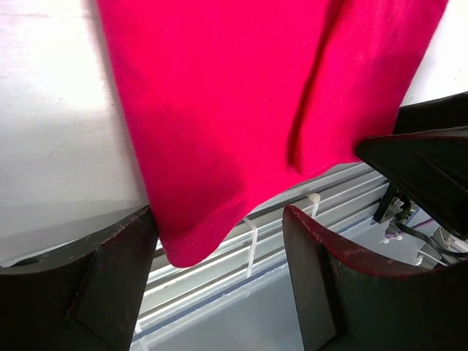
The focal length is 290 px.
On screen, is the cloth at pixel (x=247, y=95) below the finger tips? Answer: No.
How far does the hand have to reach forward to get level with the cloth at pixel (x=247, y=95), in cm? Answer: 3.3 cm.
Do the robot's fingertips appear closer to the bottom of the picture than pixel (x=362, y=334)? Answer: No.
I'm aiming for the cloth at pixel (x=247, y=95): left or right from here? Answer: Right.
